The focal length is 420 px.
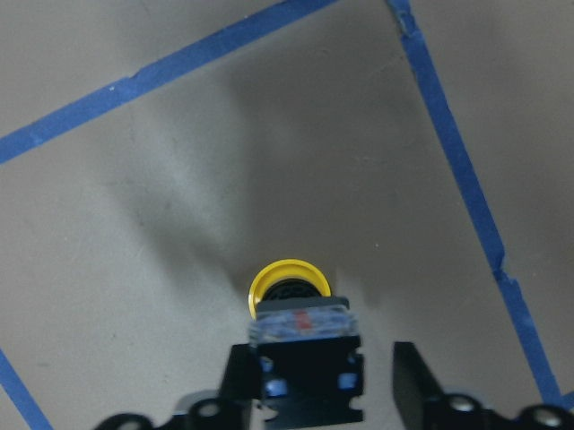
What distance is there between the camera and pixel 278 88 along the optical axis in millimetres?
188

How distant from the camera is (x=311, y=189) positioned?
19.6cm

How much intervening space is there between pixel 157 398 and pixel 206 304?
56 millimetres

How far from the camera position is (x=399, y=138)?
195mm

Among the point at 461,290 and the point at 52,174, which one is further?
the point at 461,290

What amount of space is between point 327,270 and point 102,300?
0.11 metres

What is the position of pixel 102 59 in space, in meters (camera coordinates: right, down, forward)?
(-0.082, -0.069, 0.182)

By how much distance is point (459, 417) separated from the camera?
0.10 meters

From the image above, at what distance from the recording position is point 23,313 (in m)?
0.20

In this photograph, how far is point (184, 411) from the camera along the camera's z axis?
207 mm

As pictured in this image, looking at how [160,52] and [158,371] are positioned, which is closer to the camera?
[160,52]

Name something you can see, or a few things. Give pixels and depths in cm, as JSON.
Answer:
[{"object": "yellow button", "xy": [285, 275], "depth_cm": 19.6}]

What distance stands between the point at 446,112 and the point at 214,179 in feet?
0.37

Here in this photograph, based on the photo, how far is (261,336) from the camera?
139 millimetres

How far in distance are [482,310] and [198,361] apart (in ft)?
0.48

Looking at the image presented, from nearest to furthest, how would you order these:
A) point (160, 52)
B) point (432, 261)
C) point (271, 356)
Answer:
point (271, 356) < point (160, 52) < point (432, 261)

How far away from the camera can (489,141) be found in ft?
0.65

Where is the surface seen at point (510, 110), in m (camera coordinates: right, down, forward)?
(0.104, -0.050, 0.196)
